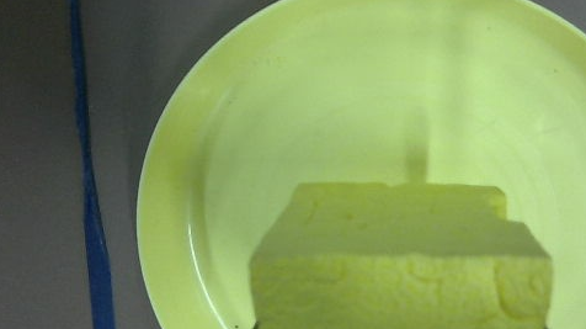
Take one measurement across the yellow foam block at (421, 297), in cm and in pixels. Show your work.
Real size ≈ 6.1 cm
Opposite edges: (254, 297), (548, 297)
Size in the image = 548 − 254 = 294 px
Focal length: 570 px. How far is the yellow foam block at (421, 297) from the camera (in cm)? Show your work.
Distance from the camera = focal length × real size / size in the image = 570 × 6.1 / 294 = 11.8 cm
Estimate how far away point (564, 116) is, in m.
0.20
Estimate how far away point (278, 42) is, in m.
0.21
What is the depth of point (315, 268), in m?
0.12
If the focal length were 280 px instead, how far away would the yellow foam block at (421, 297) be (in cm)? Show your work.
Distance from the camera = focal length × real size / size in the image = 280 × 6.1 / 294 = 5.8 cm
